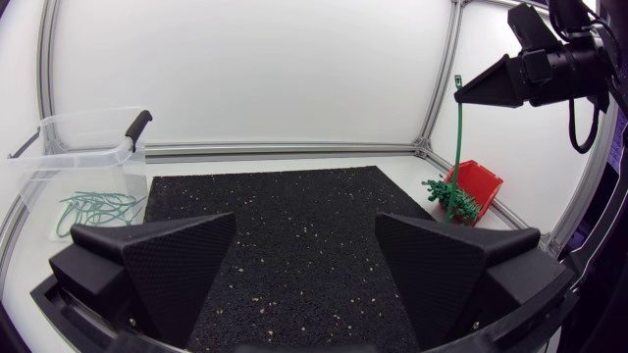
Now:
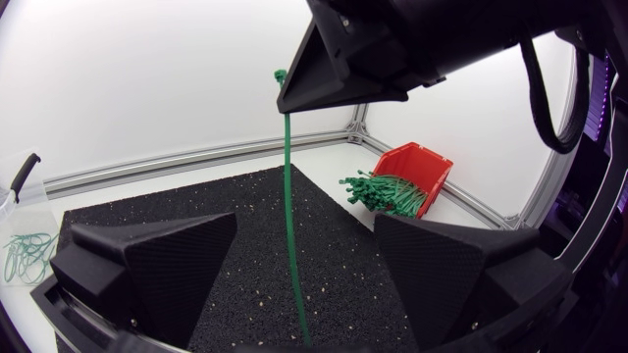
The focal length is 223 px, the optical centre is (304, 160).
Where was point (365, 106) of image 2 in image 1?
[433, 125]
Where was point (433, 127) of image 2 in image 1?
[488, 150]
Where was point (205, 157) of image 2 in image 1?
[302, 149]
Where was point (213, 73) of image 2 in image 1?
[319, 76]
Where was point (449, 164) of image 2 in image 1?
[500, 181]
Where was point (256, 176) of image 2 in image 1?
[349, 171]
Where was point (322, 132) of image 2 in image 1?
[395, 143]
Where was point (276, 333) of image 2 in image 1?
[384, 292]
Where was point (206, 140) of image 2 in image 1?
[302, 135]
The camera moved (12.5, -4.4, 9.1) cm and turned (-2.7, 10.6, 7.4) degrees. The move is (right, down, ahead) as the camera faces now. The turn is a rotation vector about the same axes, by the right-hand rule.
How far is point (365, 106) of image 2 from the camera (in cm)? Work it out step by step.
Match in image 1: (433, 125)
Lens distortion: too large to triangulate
Estimated depth ≈ 82.5 cm
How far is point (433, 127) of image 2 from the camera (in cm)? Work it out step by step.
Match in image 1: (488, 150)
Lens distortion: too large to triangulate
Estimated depth ≈ 63.5 cm
